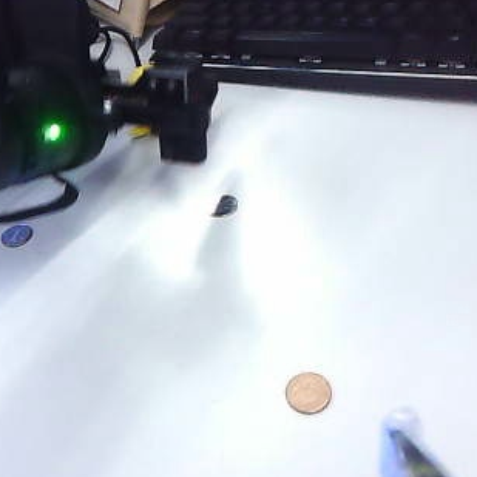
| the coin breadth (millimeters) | 21 |
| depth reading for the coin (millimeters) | 314 |
